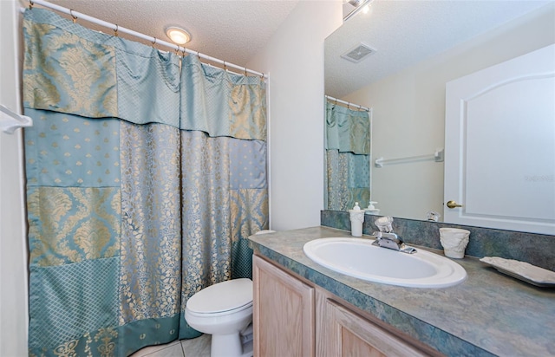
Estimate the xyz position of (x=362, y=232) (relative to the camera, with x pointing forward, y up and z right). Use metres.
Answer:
(1.06, -0.28, 0.43)

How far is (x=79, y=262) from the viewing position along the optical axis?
1188 millimetres

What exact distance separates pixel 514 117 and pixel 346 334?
84cm

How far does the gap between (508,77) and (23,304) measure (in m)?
2.29

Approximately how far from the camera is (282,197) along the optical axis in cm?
171

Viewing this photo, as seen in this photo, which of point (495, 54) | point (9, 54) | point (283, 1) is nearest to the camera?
point (495, 54)

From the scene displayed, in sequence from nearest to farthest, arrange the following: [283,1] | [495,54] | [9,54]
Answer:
[495,54] → [9,54] → [283,1]

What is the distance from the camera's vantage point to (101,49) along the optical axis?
1266 mm

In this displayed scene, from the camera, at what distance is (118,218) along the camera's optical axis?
4.20 feet

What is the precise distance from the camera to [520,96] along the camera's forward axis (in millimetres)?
656

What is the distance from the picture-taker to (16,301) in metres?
1.01

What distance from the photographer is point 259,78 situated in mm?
1832

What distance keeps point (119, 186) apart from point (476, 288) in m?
1.67

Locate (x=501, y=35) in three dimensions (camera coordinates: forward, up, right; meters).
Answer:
(0.69, 0.48, 0.74)

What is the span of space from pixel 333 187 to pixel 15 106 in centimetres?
175

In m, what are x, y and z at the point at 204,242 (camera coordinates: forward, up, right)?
(1.57, -0.48, -0.55)

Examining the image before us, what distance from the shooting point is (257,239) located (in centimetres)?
98

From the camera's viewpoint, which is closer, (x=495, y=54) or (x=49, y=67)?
(x=495, y=54)

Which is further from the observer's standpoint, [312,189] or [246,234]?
[246,234]

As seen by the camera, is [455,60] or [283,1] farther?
[283,1]

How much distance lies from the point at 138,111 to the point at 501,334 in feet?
5.84

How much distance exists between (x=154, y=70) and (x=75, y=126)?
23.2 inches

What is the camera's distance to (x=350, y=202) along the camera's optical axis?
3.84 ft
